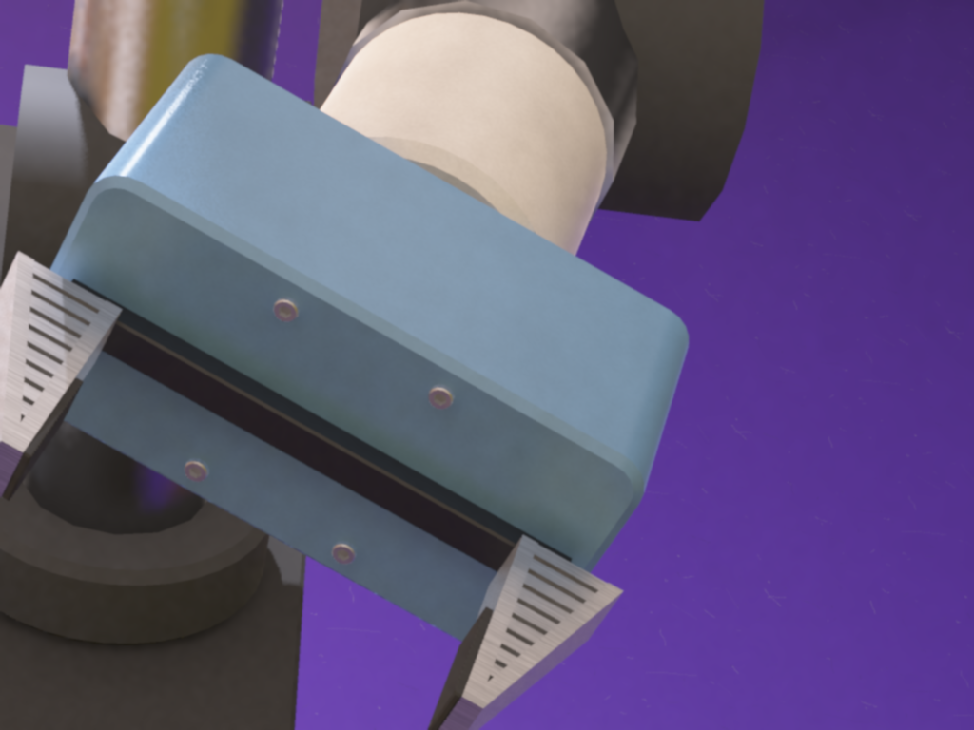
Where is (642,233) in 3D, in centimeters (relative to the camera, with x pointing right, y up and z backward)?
(18.4, 15.6, -295.0)

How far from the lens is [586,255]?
2877 mm

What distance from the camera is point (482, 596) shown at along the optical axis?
502mm

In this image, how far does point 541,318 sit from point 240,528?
1.505 feet

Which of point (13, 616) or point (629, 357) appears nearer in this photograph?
point (629, 357)

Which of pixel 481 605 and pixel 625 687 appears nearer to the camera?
pixel 481 605

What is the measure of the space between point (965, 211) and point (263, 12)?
7.939ft

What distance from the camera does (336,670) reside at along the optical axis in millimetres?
2146

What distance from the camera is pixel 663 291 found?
2.838 metres

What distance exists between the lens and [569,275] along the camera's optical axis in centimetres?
51.9

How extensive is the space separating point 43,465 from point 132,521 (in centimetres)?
3.9

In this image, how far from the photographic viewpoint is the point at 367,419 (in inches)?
19.15

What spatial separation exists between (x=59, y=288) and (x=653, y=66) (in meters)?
0.201

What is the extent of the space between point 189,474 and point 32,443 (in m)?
0.064

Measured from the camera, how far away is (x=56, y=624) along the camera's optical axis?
916 mm

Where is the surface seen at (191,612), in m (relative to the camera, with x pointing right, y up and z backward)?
(-0.110, -0.092, -0.927)

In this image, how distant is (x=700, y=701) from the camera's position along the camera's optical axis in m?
2.207

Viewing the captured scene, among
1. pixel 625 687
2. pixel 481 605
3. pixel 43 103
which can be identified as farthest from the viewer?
pixel 625 687

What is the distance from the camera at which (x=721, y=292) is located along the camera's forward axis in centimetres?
286.3

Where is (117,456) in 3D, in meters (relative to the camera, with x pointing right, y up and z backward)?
(-0.134, -0.033, -0.907)

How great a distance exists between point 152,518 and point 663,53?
37.3 cm

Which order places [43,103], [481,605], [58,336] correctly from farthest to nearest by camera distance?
[43,103]
[481,605]
[58,336]
